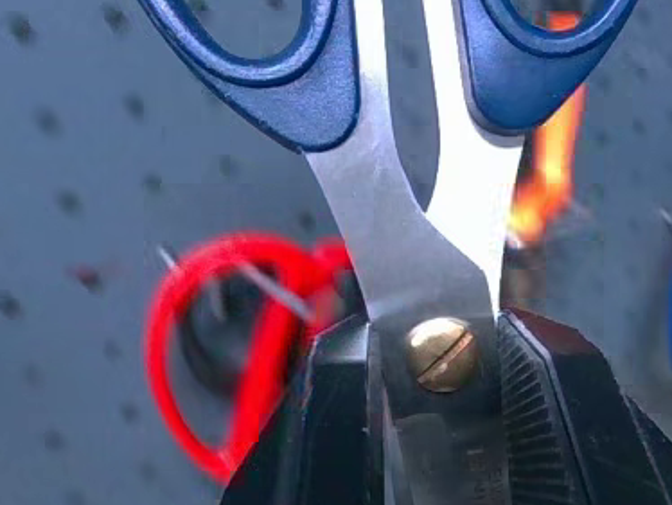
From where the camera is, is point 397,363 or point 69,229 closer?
point 397,363

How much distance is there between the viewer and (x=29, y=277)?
22.9 cm

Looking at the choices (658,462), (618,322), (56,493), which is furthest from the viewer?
(618,322)

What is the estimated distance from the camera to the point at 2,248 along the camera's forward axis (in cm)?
22.4

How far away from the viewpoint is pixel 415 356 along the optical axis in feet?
0.314

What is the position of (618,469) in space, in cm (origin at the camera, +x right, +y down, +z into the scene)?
(2.7, 2.0, 6.5)

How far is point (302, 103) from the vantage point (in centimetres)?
8.8

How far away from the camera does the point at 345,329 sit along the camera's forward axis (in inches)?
3.68

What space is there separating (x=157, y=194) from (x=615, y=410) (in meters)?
0.190

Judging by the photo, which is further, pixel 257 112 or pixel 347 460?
pixel 257 112

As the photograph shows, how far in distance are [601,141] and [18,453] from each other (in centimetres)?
27.1

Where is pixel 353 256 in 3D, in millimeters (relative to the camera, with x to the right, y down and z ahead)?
(2, 1, 93)

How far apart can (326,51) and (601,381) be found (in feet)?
0.167

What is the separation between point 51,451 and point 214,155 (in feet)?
0.389

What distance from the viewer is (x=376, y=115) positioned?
9.0 cm

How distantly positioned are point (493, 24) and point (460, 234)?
0.027m

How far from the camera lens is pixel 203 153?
238mm

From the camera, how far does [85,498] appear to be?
0.262 metres

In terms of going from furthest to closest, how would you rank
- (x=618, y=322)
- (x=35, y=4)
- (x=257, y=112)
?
(x=618, y=322) → (x=35, y=4) → (x=257, y=112)

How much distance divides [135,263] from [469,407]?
0.166m

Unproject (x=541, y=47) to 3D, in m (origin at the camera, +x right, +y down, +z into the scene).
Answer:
(0.026, -0.026, 0.090)

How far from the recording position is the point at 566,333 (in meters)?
0.089

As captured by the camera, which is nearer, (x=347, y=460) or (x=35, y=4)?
(x=347, y=460)
